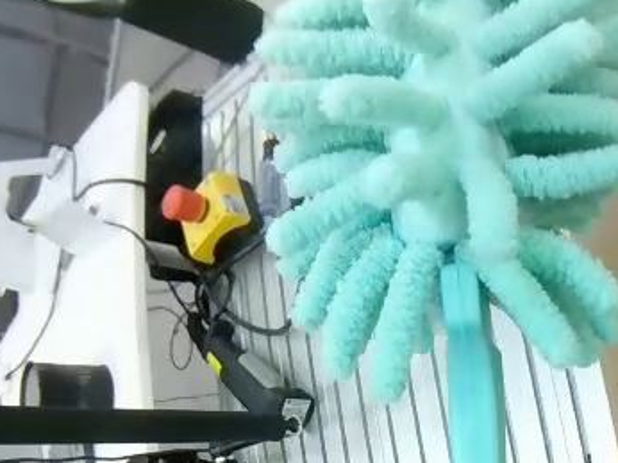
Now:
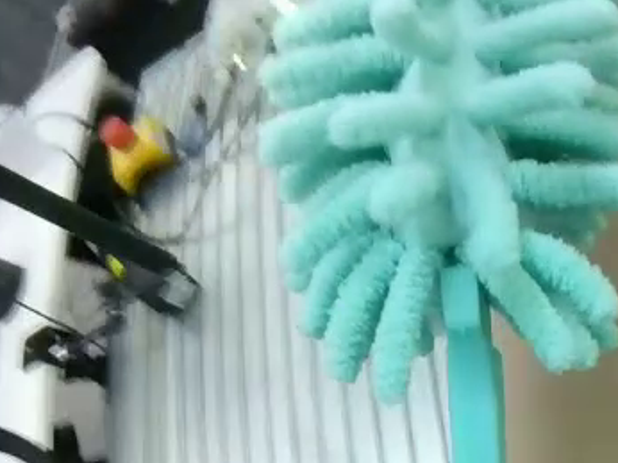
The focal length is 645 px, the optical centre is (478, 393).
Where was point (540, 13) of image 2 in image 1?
moved
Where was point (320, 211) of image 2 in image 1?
moved
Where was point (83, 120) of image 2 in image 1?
[139, 181]
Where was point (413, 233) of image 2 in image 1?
moved
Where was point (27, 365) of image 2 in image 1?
out of view
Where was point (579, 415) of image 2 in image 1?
out of view
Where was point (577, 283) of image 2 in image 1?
moved
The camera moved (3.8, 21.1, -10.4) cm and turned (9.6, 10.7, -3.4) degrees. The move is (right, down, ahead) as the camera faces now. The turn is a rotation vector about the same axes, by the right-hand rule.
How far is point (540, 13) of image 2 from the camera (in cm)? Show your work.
Same point in image 1: it moved, so can't triangulate
Depth ≈ 9.8 cm
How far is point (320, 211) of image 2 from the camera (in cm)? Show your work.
Same point in image 1: it moved, so can't triangulate
Depth ≈ 11.3 cm
